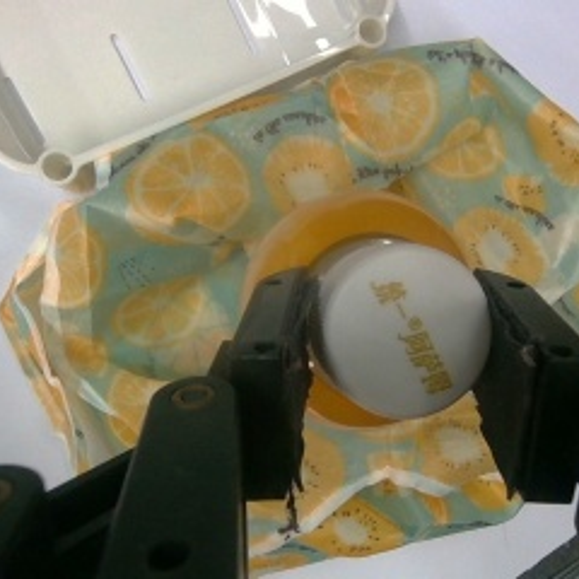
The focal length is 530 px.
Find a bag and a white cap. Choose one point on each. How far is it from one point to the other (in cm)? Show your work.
Bag: pixel (191, 182), depth ≈ 20.3 cm
White cap: pixel (394, 329), depth ≈ 8.9 cm
Gap across the image ≈ 8.2 cm
Depth gap = 20.3 − 8.9 = 11.4 cm
Straight-line distance = √(gap across the image² + depth gap²) = √(8.2² + 11.4²) = 14.0 cm
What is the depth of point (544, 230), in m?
0.243
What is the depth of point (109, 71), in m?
0.262
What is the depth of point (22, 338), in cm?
25.9
